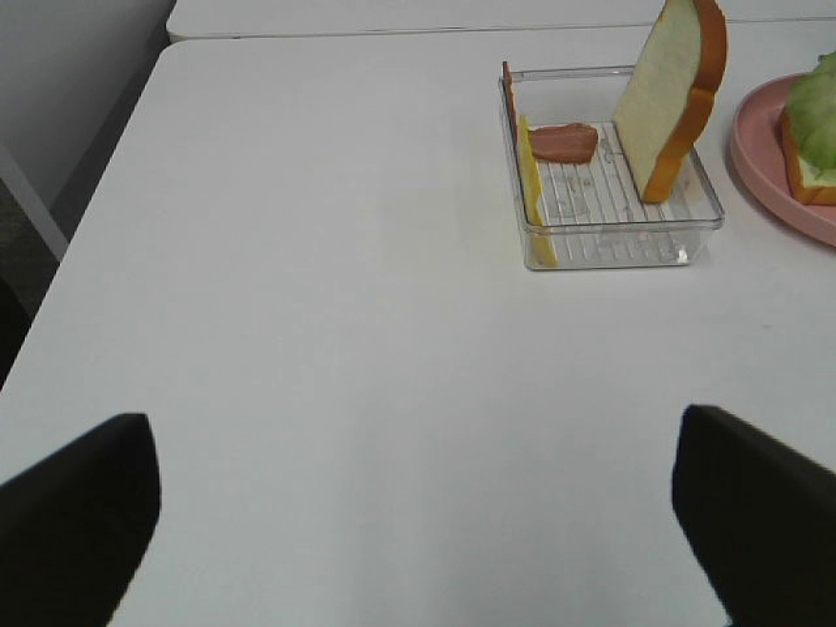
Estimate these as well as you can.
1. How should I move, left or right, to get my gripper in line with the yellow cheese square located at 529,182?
right
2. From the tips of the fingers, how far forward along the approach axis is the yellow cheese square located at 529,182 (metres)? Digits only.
0.365
